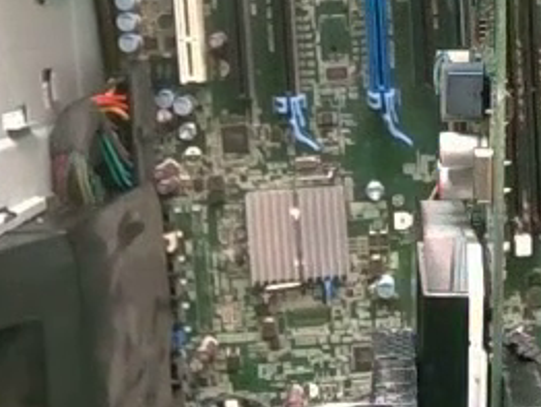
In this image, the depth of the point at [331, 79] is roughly 0.36 meters.
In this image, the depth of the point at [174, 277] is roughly 0.39 meters.
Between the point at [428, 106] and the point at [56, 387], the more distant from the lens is the point at [428, 106].
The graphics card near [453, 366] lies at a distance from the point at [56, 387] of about 0.18 meters.
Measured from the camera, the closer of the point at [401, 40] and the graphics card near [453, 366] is the graphics card near [453, 366].
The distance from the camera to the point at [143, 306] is 0.33 meters.
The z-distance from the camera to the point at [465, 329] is 0.12 meters.
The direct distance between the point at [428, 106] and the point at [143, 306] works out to 0.15 meters.
